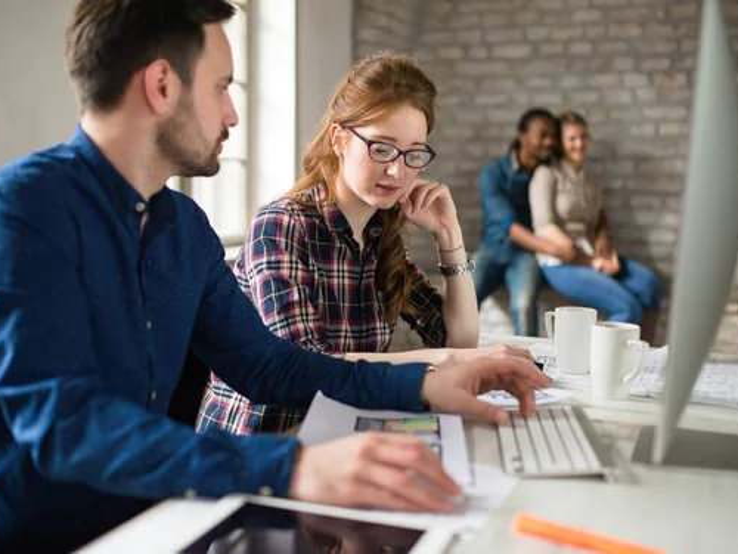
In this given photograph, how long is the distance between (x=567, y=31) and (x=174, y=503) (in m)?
4.77

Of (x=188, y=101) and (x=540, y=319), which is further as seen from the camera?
(x=540, y=319)

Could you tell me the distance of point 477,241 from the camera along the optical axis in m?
5.19

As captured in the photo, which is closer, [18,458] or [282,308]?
[18,458]

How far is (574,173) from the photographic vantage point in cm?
467

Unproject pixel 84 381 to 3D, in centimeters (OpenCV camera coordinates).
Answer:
(-27, 10, 78)

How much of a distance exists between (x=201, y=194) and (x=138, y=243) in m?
2.52

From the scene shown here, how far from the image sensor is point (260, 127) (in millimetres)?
3883

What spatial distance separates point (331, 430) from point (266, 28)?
3205 millimetres

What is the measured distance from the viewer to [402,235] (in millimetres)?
1803

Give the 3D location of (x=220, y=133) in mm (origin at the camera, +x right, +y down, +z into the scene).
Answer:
(-191, -184, 1063)

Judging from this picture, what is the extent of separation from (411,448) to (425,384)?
0.34 m

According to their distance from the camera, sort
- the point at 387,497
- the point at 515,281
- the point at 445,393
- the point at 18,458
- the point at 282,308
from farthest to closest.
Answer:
the point at 515,281 > the point at 282,308 > the point at 445,393 > the point at 18,458 > the point at 387,497

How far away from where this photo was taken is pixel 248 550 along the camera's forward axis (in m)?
0.66

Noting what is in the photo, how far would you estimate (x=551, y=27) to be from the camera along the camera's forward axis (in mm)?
5019

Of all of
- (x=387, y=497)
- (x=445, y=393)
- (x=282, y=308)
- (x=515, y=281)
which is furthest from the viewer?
(x=515, y=281)

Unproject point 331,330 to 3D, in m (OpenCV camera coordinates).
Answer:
(-0.07, 0.10, 1.60)

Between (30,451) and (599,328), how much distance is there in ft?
2.66

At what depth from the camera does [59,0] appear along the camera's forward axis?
87.2 inches

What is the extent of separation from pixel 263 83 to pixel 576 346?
2785 millimetres

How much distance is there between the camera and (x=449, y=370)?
1108 mm

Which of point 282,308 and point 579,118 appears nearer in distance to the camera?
point 282,308

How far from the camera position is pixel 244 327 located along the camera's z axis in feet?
4.00
